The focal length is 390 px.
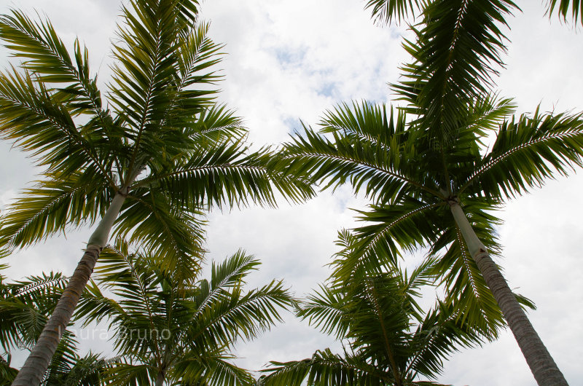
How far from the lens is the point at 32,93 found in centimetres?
410

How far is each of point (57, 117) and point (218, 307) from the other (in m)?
4.09

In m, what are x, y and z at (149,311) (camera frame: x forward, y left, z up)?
(6.55, 2.41, -2.01)

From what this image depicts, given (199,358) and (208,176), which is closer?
(208,176)

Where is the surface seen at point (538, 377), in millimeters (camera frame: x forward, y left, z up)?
(3131, -2010, -1501)

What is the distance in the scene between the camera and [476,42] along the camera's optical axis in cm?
392

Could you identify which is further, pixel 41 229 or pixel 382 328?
pixel 382 328

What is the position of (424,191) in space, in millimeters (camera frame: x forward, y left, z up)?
(5059, -1746, 14)

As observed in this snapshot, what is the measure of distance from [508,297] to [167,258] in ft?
12.9

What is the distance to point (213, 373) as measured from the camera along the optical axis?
21.3 ft

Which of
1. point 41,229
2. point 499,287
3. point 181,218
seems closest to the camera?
point 499,287

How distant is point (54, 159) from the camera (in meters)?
4.39

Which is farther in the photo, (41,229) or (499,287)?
(41,229)

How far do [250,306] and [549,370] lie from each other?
4.72m

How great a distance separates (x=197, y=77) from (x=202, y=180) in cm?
141

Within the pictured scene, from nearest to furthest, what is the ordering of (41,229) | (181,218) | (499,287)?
(499,287)
(41,229)
(181,218)

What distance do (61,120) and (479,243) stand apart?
4.82m

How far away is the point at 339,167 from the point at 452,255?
74.5 inches

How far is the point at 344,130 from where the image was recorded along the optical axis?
6.13m

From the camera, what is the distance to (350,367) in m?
5.83

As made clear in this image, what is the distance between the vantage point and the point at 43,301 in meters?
6.16

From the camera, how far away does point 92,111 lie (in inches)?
176

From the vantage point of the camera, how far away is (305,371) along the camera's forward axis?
5.64 meters
